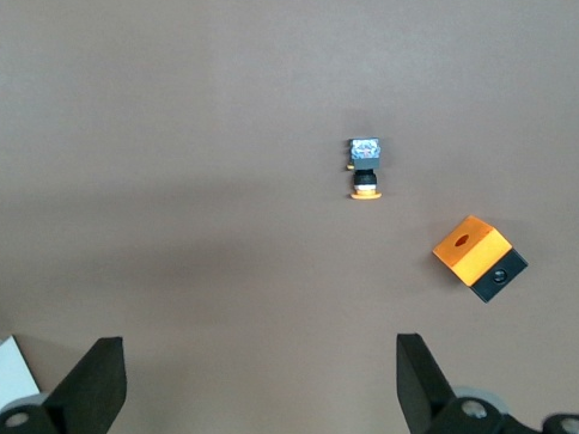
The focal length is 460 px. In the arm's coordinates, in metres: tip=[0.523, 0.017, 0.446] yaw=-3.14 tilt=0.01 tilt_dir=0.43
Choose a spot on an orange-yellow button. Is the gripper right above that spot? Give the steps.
Orange-yellow button: at (475, 245)
Where the gripper would land: (282, 180)
Offset right in the image ≈ 0.230 m
Offset up in the image ≈ -0.072 m
Image right, in the arm's axes = (cos(yaw), sin(yaw)) = (cos(-3.14), sin(-3.14)) = (-1.000, -0.002)
Image up, in the arm's axes = (-sin(yaw), cos(yaw)) = (0.002, -1.000)
Move = offset right · image right + offset up · image up = 0.230 · (-1.000, -0.002) + (-0.072) · (0.002, -1.000) = (-0.230, 0.072) m
New position = tip + move = (0.523, 0.017) + (-0.230, 0.072) = (0.293, 0.089) m
Distance to move = √((-0.230)² + 0.072²) = 0.241 m
Lined up (within 0.02 m)? 0.241 ≥ 0.02, so no
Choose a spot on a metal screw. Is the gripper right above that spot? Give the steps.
Metal screw: at (573, 427)
Where the gripper would land: (282, 180)
Offset right in the image ≈ 0.070 m
Offset up in the image ≈ 0.015 m (measured in the arm's xy plane; from this camera angle, the point appears below the landing spot)
Image right, in the arm's axes = (cos(yaw), sin(yaw)) = (cos(-3.14), sin(-3.14)) = (-1.000, -0.002)
Image up, in the arm's axes = (-sin(yaw), cos(yaw)) = (0.002, -1.000)
Move = offset right · image right + offset up · image up = 0.070 · (-1.000, -0.002) + 0.015 · (0.002, -1.000) = (-0.070, -0.015) m
New position = tip + move = (0.523, 0.017) + (-0.070, -0.015) = (0.453, 0.002) m
Distance to move = √((-0.070)² + (-0.015)²) = 0.072 m
Lined up (within 0.02 m)? 0.072 ≥ 0.02, so no
